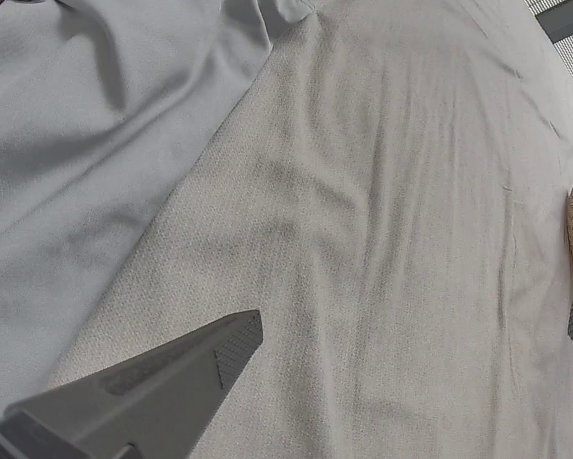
- Distance, the surface at (278,88) to the surface at (378,236) in cm? Tell me briefly.
- Best guess: 13.8 cm.
- depth check: the surface at (378,236) vs the surface at (517,421), which is farther
Answer in a sentence.
- The surface at (517,421), it's more distant.
- Depth check: is the surface at (168,44) in front of the surface at (465,65) from the camera's point of view? Write 1 for yes and 0 for no.
- 1
